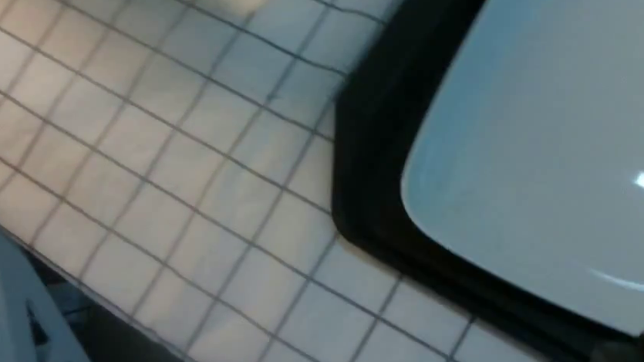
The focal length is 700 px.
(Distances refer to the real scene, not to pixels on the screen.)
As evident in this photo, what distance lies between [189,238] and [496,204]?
0.20 m

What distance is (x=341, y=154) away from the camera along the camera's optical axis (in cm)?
41.4

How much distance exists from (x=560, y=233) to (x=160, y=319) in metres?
0.25

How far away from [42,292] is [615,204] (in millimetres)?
440

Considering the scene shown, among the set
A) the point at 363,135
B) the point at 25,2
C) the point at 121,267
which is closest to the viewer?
the point at 363,135

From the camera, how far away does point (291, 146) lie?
44.7cm

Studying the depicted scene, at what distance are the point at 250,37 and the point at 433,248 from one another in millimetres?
192

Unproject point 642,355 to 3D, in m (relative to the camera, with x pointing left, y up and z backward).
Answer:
(-0.047, -0.026, -0.099)

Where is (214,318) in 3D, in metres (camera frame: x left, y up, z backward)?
(0.066, -0.085, -0.435)

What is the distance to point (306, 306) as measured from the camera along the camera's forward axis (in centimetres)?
41.7

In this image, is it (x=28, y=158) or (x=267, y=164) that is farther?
(x=28, y=158)

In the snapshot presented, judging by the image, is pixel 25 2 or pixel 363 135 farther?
pixel 25 2

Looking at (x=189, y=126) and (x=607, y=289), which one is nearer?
(x=607, y=289)

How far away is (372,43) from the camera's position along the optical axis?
1.454 feet

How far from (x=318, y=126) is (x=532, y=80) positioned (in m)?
0.13

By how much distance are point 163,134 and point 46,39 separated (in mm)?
131

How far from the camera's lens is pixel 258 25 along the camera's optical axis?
0.48 metres

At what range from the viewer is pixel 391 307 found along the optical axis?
0.40 m

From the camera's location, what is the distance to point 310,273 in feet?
1.38

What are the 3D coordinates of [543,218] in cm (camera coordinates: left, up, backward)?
(-12.3, -2.0, -38.0)

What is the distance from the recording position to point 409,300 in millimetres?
397

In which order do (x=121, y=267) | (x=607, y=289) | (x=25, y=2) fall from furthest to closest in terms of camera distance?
1. (x=25, y=2)
2. (x=121, y=267)
3. (x=607, y=289)

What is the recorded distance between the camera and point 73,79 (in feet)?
1.71
